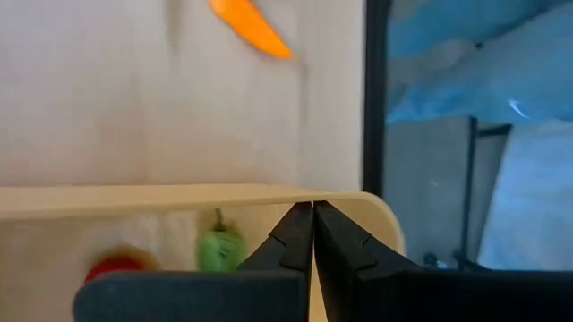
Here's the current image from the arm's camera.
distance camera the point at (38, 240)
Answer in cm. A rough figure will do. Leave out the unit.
13
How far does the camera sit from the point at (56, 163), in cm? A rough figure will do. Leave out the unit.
13
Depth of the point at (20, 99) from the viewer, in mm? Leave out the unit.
123
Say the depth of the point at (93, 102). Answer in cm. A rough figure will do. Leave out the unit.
13
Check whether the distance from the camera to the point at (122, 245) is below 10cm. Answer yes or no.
no
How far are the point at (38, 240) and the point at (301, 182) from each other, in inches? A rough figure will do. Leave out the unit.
5
